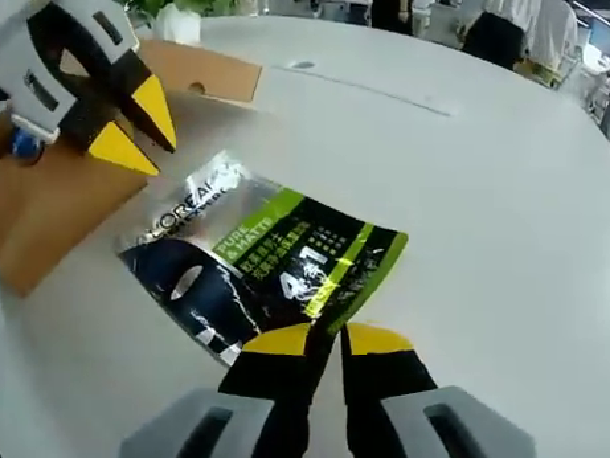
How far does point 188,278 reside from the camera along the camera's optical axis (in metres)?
0.149

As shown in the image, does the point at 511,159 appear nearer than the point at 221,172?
No

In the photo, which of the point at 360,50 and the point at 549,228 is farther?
the point at 360,50

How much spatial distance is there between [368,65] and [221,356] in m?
0.479

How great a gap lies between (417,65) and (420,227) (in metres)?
0.443

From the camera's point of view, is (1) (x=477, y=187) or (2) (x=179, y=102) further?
(2) (x=179, y=102)

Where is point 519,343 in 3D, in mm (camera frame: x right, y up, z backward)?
(123, -72, -118)

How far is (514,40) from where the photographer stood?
1.120 m

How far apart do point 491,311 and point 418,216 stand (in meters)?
0.084

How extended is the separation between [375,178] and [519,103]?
1.414 feet

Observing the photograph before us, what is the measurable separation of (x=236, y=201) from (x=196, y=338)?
9.9 cm

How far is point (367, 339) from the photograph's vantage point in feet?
0.304

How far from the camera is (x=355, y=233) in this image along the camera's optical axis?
173mm

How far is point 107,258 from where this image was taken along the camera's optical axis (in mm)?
158

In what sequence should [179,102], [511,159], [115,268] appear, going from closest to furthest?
[115,268], [511,159], [179,102]

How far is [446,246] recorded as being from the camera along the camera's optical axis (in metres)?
0.168

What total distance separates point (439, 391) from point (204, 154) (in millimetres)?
241

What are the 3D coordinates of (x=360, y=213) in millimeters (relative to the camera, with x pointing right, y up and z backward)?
(38, 10, -188)

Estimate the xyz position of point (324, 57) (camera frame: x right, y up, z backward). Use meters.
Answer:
(0.032, 0.313, -0.441)

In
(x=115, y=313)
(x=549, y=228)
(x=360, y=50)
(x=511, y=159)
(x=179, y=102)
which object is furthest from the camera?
(x=360, y=50)

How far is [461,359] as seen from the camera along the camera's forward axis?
11.9 centimetres

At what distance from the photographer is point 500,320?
0.130 m

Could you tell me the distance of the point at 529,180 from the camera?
217 millimetres
